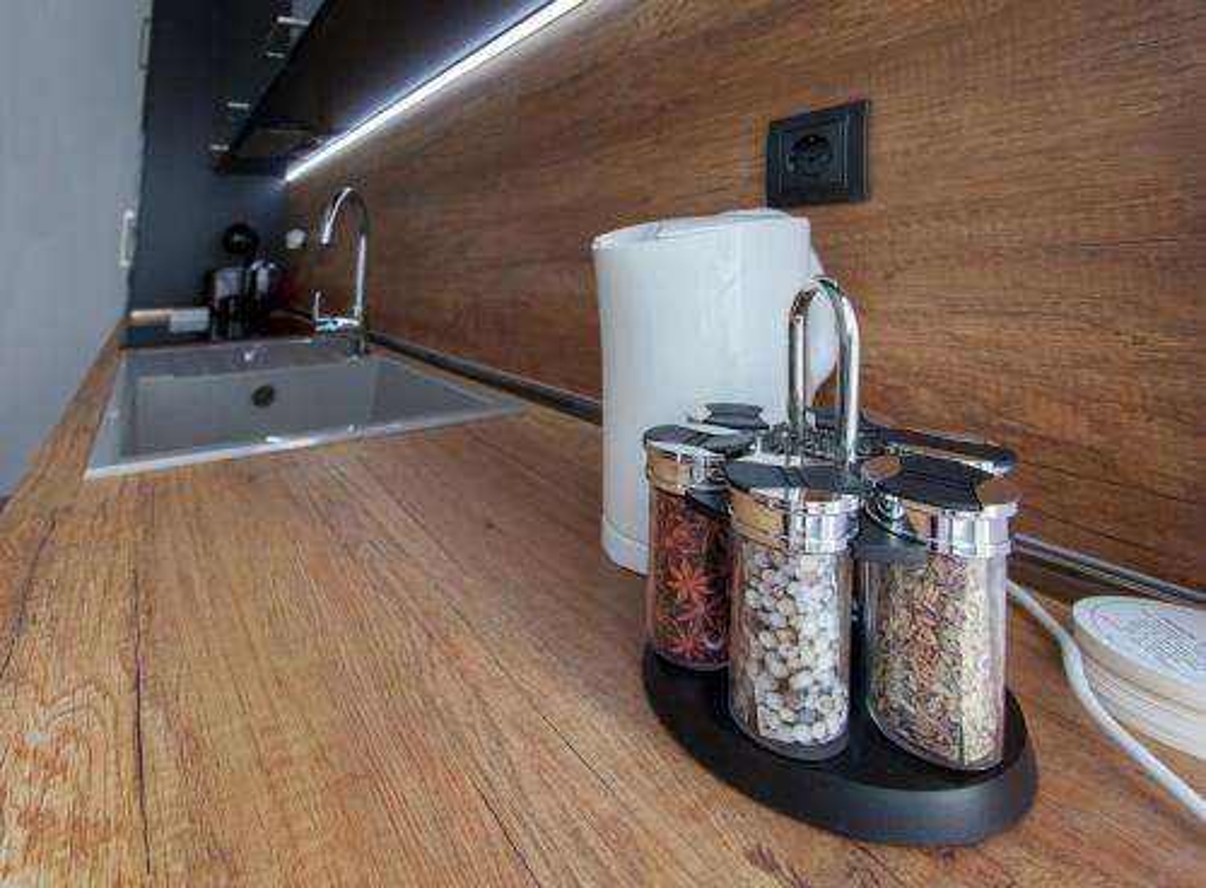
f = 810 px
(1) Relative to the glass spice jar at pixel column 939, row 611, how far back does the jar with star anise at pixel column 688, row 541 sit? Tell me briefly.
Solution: Roughly 71 mm.
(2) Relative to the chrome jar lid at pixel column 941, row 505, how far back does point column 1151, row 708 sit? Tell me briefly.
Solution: Roughly 61 mm.
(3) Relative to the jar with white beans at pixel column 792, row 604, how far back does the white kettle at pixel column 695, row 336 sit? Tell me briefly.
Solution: Roughly 127 mm.
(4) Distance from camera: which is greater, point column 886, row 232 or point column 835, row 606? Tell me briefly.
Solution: Probably point column 886, row 232.
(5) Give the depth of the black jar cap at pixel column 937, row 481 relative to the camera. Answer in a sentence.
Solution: The camera is 285 mm from the black jar cap at pixel column 937, row 481.
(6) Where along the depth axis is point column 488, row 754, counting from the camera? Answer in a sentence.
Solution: I'd say 322 mm.
